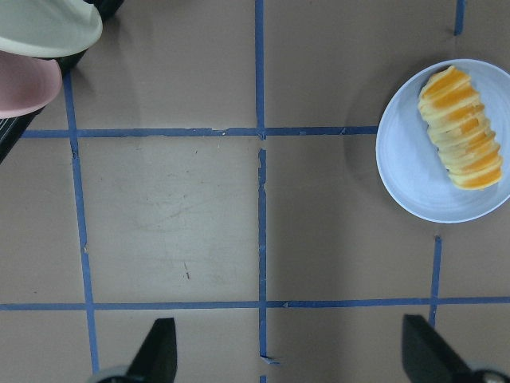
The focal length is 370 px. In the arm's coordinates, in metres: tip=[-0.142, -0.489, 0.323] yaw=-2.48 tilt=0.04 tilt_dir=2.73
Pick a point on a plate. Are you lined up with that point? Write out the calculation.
Plate: pixel (413, 173)
Where the gripper would land: (263, 199)
Error right in the image ≈ 0.195 m
Error up in the image ≈ 0.031 m
Image right, in the arm's axes = (cos(yaw), sin(yaw)) = (cos(-2.48), sin(-2.48)) = (-0.789, -0.614)
Image up, in the arm's axes = (-sin(yaw), cos(yaw)) = (0.614, -0.789)
Move = error right * image right + error up * image up = 0.195 * (-0.789, -0.614) + 0.031 * (0.614, -0.789) = (-0.135, -0.144) m
Target = tip + move = (-0.142, -0.489) + (-0.135, -0.144) = (-0.277, -0.633) m
Distance to move = sqrt((-0.135)^2 + (-0.144)^2) = 0.197 m
Lined up (within 0.02 m)? 0.197 >= 0.02, so no
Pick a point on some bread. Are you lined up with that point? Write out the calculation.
Bread: pixel (450, 105)
Where the gripper would land: (263, 199)
Error right in the image ≈ 0.217 m
Error up in the image ≈ 0.112 m
Image right, in the arm's axes = (cos(yaw), sin(yaw)) = (cos(-2.48), sin(-2.48)) = (-0.789, -0.614)
Image up, in the arm's axes = (-sin(yaw), cos(yaw)) = (0.614, -0.789)
Move = error right * image right + error up * image up = 0.217 * (-0.789, -0.614) + 0.112 * (0.614, -0.789) = (-0.102, -0.222) m
Target = tip + move = (-0.142, -0.489) + (-0.102, -0.222) = (-0.244, -0.711) m
Distance to move = sqrt((-0.102)^2 + (-0.222)^2) = 0.244 m
Lined up (within 0.02 m)? 0.244 >= 0.02, so no
